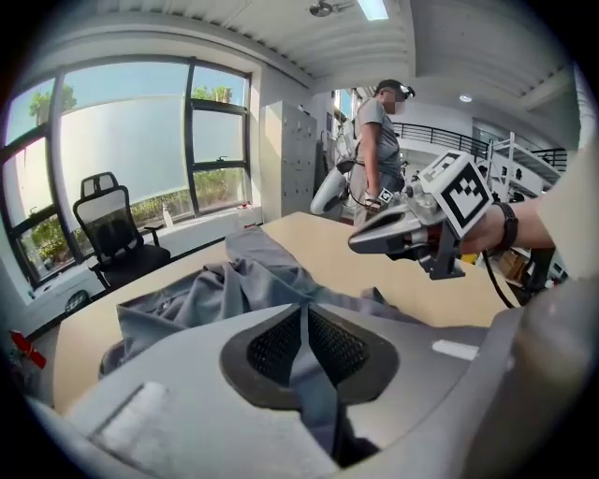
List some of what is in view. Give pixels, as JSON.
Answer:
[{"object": "person", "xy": [379, 123]}]

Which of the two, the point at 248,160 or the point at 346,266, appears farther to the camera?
the point at 248,160

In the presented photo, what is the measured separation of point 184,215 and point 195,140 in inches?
37.46

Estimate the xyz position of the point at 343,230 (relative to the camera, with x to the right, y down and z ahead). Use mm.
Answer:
(164, -18, 539)

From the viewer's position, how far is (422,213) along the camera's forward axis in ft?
0.453

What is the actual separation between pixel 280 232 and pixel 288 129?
167.6cm

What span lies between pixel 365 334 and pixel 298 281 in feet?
0.640

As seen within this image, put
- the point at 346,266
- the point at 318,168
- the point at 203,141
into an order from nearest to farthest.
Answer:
the point at 346,266, the point at 203,141, the point at 318,168

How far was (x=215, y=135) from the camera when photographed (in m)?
1.461

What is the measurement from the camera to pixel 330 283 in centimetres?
29.3

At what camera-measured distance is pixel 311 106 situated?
7.242ft

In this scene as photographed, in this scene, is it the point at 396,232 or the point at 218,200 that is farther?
the point at 218,200

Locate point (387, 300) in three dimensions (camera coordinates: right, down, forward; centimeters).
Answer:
(17.6, 13.5, 24.8)

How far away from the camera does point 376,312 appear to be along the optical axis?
0.631 feet

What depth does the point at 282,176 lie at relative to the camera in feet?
5.588

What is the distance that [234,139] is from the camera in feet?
5.552

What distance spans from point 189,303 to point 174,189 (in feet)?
6.166

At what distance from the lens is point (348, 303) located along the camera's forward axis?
0.221 m
